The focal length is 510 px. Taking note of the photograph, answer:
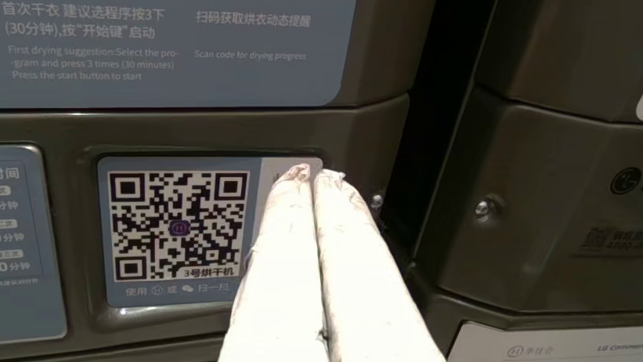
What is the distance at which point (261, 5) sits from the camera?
194mm

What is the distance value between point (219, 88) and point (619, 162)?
21.7 centimetres

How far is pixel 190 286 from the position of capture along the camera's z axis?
0.833ft

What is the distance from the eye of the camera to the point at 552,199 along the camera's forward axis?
0.300 metres

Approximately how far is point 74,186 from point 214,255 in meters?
0.076

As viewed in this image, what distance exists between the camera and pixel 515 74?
0.280m

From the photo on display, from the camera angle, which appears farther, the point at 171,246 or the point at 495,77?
the point at 495,77

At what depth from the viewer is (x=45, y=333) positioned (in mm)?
231

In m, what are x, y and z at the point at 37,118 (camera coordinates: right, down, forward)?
(-0.106, -0.024, 0.183)

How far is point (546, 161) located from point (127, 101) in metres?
0.219

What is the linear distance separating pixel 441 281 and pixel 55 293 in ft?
0.774

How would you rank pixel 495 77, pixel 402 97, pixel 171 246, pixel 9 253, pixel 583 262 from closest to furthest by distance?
pixel 9 253 → pixel 171 246 → pixel 402 97 → pixel 495 77 → pixel 583 262

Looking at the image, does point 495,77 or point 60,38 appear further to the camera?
point 495,77

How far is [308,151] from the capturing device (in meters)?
0.237

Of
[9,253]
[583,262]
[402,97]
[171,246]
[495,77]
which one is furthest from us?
[583,262]

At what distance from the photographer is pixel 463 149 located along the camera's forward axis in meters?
0.313

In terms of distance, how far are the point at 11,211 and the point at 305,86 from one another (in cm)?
13.2

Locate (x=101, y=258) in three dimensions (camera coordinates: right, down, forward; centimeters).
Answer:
(-10.3, 3.6, 22.7)

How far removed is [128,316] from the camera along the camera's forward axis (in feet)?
0.812

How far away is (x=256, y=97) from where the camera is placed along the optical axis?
212 mm

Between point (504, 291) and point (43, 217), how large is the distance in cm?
27.2

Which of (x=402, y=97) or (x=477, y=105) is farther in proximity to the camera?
(x=477, y=105)

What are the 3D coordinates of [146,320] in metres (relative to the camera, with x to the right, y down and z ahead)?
(-0.090, 0.072, 0.252)
